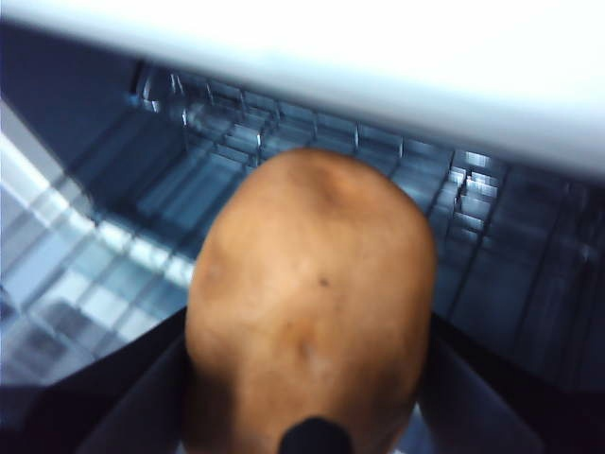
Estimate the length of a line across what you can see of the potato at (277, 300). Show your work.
Actual span ≈ 5.6 cm
Opposite edges: (188, 300), (430, 302)
Span in pixels = √((430 − 188)² + (302 − 300)²) = 242 px
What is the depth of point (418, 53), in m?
0.073
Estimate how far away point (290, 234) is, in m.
0.087
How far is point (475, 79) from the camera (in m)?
0.073
